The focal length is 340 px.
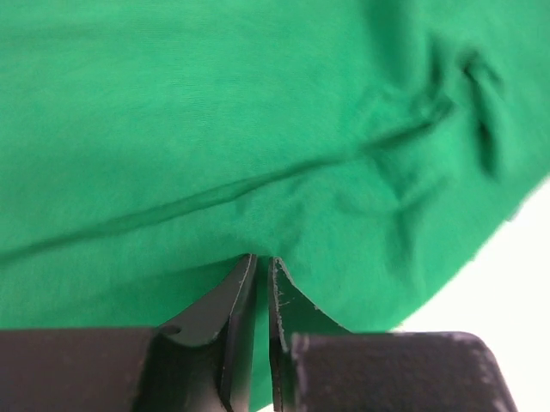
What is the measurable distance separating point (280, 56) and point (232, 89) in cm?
2.7

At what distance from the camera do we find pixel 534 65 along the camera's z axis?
0.650ft

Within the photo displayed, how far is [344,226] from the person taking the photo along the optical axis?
0.524 ft

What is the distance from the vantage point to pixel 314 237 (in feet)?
0.503

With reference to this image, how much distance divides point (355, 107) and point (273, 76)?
0.042 metres

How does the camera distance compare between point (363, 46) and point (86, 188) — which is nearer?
point (86, 188)

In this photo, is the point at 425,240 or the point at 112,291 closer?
the point at 112,291

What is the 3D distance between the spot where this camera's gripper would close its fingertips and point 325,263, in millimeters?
30

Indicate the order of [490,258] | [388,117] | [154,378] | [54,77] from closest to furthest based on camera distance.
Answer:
1. [154,378]
2. [54,77]
3. [388,117]
4. [490,258]

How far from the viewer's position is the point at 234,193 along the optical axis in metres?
0.137

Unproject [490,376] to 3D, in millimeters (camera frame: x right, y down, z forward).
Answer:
(20, 16, 31)

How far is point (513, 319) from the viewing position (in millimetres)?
237

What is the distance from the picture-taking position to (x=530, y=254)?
0.233 metres

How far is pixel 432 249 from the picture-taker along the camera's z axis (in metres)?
0.180

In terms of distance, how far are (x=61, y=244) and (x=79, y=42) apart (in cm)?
6.8

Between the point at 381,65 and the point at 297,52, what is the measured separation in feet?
0.145

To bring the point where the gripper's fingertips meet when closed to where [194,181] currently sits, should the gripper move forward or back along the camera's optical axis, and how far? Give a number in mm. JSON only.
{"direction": "back", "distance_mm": 20}

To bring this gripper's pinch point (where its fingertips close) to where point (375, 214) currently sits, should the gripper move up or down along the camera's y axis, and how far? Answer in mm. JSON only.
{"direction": "up", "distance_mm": 22}

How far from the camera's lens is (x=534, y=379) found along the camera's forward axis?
0.259 meters

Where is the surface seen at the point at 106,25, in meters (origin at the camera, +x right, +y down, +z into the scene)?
(-0.059, -0.063, 0.113)

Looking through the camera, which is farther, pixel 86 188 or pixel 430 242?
pixel 430 242

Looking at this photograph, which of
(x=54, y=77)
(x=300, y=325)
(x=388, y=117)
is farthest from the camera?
(x=388, y=117)

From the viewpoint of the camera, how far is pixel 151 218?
0.409 feet

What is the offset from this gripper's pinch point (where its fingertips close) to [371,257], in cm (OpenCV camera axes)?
(5.4, 0.0, 2.0)

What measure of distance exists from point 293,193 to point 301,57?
60 millimetres

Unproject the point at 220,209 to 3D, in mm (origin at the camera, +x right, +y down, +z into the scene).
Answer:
(-24, 0, 134)

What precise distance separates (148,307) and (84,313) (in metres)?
0.021
